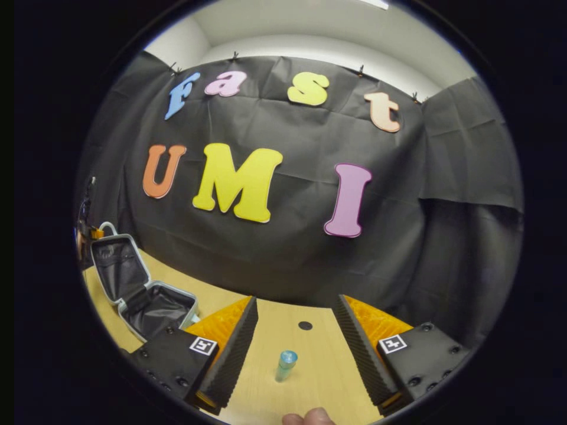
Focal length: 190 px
1. From the camera's point of view, which is nearer: the surface at <319, 368> or the surface at <321, 292>?
Should be the surface at <319, 368>.
2. I need to know if the surface at <197, 169> is closer than 30 centimetres to the camera. Reply YES or NO.
NO.
3. Give me the direct distance from the surface at <319, 368> to the surface at <414, 225>. I need it in cm.
Roughly 73.7 centimetres in a straight line.
4. Using depth, how far is the surface at <234, 218> from the surface at <321, 292>, in cm?
I'd say 50.2 centimetres.
5. If I drew a straight line from the surface at <166, 216> to the surface at <314, 257>, how long would it be, in cm?
My estimate is 66.8 centimetres.
6. Let me know the depth of the surface at <414, 225>. I need it in cm.
71.2 centimetres.
7. camera to the surface at <314, 257> distance pls
I need it in cm.
Roughly 73.4 centimetres.
8. Check whether the distance from the camera to the surface at <166, 216> exceeds 200 centimetres. Reply YES or NO.
NO.
